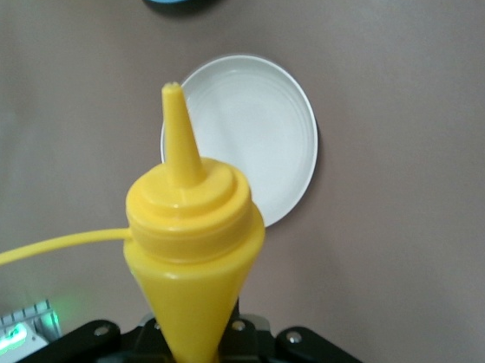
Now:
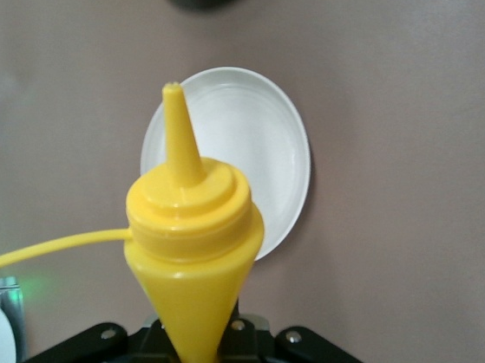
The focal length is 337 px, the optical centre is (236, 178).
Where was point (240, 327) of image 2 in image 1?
on the gripper
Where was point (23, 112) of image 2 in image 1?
[29, 142]
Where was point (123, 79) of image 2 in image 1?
[125, 90]
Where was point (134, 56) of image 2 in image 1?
[131, 68]
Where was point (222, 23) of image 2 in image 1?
[209, 23]
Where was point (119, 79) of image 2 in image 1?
[121, 91]
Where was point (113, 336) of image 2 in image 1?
on the gripper
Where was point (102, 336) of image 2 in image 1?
on the gripper
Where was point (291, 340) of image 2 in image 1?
on the gripper
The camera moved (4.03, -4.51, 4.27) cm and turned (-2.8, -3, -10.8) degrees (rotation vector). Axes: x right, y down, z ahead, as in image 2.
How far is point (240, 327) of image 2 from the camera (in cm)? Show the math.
Match in image 1: it moves with the camera, so can't triangulate
Depth ≈ 11.6 cm
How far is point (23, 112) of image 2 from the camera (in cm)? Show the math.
Match in image 1: (29, 142)
Lens distortion: small
With the camera's turn undone = (29, 142) rotated by (2.8, 3, 10.8) degrees = (62, 91)
Shift in x = 62 − 23 = 39 px
Pixels from centre = 62 − 236 = -174 px
Depth = (focal length × move right − pixels from centre × move ahead) / shift = (337 × 4.03 − (-174) × 4.27) / 39 = (1358.11 − (-742.98)) / 39 = 2101.09 / 39 = 53.9 cm
